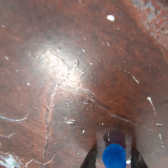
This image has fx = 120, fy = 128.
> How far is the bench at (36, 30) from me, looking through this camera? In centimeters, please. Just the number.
7.2
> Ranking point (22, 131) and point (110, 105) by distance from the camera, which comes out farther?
point (22, 131)
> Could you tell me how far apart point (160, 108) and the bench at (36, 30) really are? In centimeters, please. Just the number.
8.3
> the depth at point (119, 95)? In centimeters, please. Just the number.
7.4
